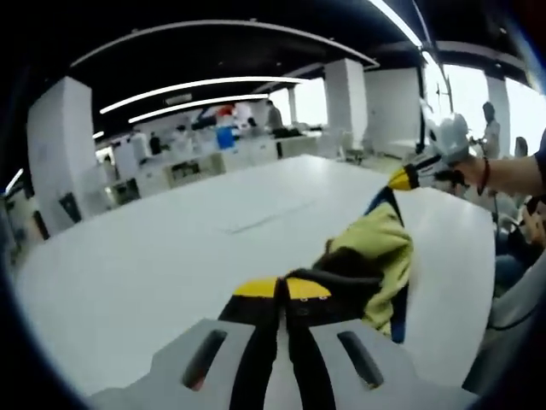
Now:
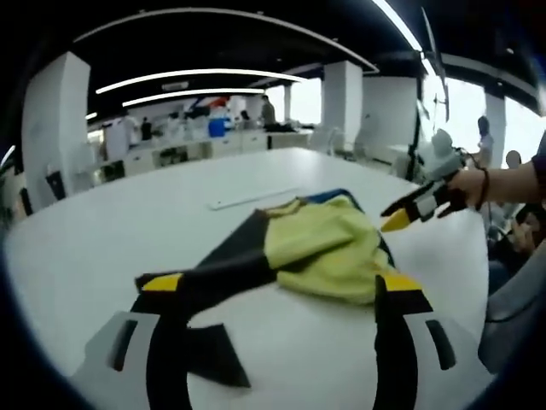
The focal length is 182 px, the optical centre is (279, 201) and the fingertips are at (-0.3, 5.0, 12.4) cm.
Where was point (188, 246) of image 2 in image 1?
[209, 276]
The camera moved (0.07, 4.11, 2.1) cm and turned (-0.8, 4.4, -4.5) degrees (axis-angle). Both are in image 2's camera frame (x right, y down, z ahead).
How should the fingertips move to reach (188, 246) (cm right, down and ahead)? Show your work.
In image 1: (209, 276)
Lens distortion: too large to triangulate
Depth ≈ 29.1 cm
Right of the camera ≈ -16.3 cm
Down from the camera ≈ 8.2 cm
From the fingertips = (right, down, depth) - fingertips = (-16.3, 8.2, 29.1) - (-0.3, 5.0, 12.4) = (-16.0, 3.2, 16.7) cm
Would closing now pinch that exact spot? no
